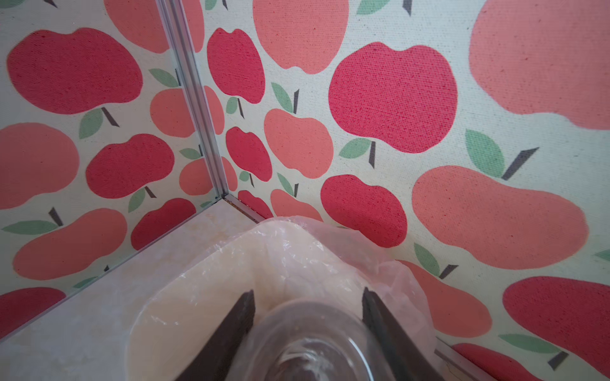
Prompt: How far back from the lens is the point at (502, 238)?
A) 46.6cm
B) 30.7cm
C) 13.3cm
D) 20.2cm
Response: B) 30.7cm

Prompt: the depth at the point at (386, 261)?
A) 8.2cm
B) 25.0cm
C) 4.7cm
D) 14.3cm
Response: B) 25.0cm

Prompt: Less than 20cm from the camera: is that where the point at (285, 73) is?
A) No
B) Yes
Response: A) No

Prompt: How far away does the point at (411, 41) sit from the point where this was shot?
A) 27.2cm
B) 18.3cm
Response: A) 27.2cm

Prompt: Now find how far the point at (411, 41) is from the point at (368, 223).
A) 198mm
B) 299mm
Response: B) 299mm

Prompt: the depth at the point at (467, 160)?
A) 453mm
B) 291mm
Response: B) 291mm

